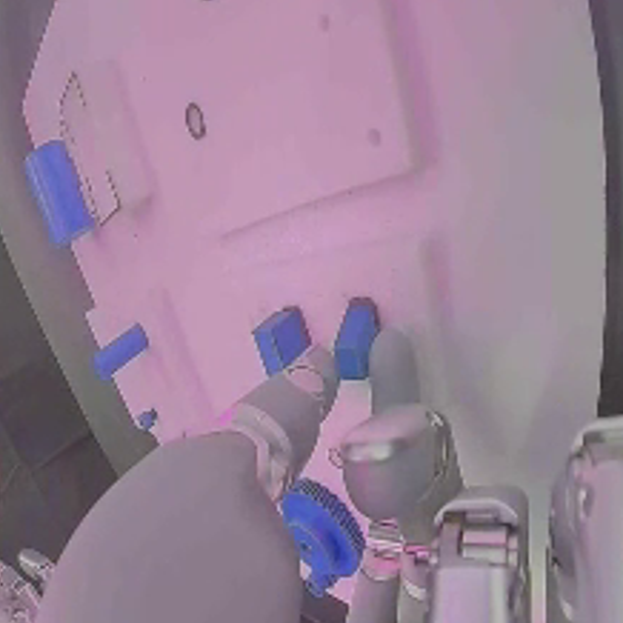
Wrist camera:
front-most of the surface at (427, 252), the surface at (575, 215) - the surface at (575, 215)
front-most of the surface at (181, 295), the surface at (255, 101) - the surface at (255, 101)
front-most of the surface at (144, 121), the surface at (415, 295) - the surface at (415, 295)
